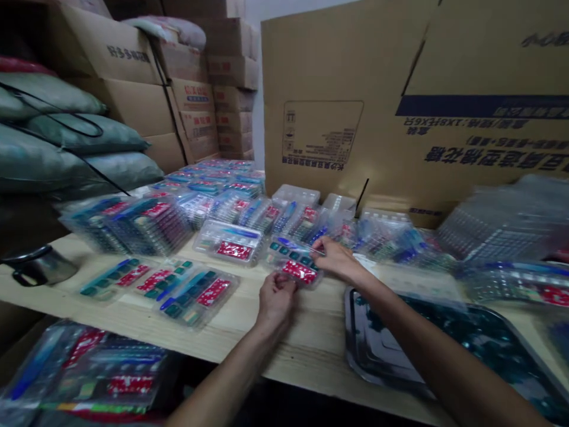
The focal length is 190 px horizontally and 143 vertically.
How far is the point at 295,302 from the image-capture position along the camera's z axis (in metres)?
0.42

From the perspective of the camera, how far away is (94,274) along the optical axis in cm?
46.8

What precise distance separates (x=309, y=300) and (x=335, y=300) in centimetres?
5.8

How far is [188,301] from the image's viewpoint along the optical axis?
0.39 meters

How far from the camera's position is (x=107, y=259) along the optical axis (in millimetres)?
539

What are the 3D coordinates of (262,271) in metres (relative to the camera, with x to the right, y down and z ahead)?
(-0.060, 0.205, 0.495)

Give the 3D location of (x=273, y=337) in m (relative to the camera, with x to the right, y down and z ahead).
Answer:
(-0.018, 0.249, 0.280)

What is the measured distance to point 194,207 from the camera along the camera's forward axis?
0.65 meters

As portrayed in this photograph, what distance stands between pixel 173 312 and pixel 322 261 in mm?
325

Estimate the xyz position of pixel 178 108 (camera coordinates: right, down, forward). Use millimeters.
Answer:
(-760, -993, 1339)

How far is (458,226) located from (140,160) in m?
1.45

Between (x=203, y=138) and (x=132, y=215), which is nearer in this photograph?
(x=132, y=215)

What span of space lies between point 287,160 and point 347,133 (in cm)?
23.4

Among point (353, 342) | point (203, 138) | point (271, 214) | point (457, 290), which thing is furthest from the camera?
point (203, 138)

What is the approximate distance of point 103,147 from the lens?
0.85 meters

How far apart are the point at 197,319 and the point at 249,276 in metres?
0.16

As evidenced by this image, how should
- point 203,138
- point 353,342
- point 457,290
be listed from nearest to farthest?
point 353,342
point 457,290
point 203,138

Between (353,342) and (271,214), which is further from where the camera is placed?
(271,214)

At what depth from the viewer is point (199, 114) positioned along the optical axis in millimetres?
1533

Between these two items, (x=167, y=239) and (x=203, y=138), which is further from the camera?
(x=203, y=138)

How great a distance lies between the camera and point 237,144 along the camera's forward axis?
202.9 centimetres

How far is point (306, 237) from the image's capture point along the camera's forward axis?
53.4cm

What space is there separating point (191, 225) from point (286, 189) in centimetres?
37.2
